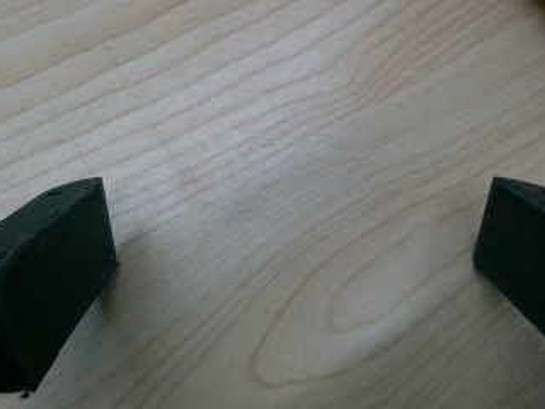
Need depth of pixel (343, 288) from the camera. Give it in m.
Roughly 0.097 m

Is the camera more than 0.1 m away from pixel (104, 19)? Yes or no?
Yes

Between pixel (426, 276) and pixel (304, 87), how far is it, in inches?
Roughly 2.7 in

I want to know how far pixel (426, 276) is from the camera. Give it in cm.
Roughly 9.9 cm

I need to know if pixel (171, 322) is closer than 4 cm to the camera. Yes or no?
No

